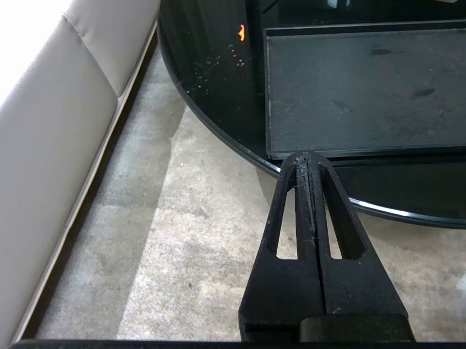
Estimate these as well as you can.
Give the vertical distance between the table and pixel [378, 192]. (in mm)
Its height is 0 mm.
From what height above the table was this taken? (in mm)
The camera is at 344 mm.
